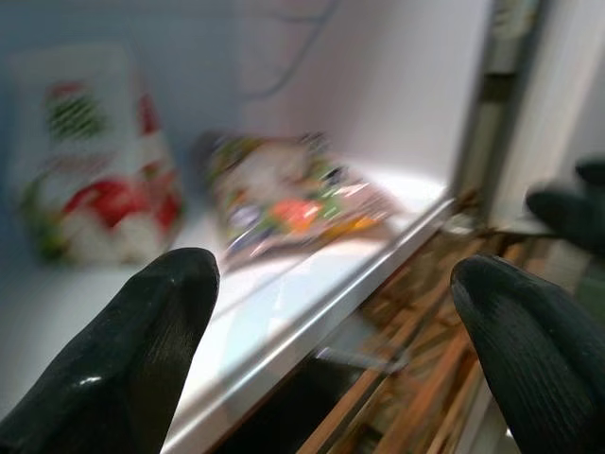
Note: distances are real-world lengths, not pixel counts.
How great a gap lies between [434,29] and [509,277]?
0.276m

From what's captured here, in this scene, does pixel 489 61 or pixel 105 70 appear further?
pixel 489 61

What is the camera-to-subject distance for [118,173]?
0.678 ft

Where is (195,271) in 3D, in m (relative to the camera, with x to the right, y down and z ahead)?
(-0.025, 0.009, 0.084)

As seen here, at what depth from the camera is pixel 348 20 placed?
0.331 meters

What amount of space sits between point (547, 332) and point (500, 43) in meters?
0.280

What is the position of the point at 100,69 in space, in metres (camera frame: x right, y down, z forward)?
(-0.109, -0.087, 0.201)

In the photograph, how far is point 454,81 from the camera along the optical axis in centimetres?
30.2

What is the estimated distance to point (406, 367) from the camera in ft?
0.734

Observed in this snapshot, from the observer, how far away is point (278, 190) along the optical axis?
0.260 metres

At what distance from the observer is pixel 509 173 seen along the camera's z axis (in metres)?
0.311

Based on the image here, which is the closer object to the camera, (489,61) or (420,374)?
(420,374)

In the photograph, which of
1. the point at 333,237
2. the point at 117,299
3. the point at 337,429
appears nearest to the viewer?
the point at 117,299

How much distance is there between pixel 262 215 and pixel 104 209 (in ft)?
0.290

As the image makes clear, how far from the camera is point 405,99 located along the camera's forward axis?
0.330m

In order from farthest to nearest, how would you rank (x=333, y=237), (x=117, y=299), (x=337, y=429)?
(x=333, y=237) → (x=337, y=429) → (x=117, y=299)

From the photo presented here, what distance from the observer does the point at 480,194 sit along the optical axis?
0.334 m

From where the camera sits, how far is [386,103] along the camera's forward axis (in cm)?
34.1

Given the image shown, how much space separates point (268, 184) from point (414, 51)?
16.8 centimetres

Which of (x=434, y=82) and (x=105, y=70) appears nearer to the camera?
(x=105, y=70)

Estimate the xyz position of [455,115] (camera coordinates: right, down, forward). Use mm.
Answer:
(121, -96, 312)

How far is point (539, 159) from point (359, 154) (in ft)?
0.500

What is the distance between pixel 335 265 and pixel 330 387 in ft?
0.230
